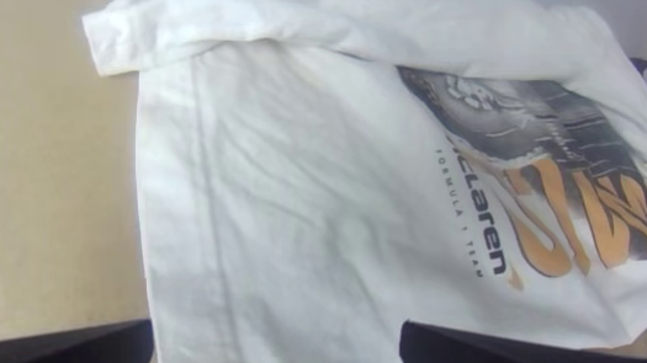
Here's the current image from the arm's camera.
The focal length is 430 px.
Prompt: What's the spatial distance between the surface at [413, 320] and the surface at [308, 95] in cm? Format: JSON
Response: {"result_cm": 14.0}

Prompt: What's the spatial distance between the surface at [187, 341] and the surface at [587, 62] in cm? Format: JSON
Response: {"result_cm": 46.5}

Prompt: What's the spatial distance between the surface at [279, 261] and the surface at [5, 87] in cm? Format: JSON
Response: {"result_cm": 17.2}

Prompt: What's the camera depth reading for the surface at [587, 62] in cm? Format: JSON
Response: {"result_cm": 39.1}

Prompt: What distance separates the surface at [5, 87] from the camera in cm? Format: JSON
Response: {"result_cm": 17.6}

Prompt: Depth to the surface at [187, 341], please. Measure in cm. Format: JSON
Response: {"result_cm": 14.3}

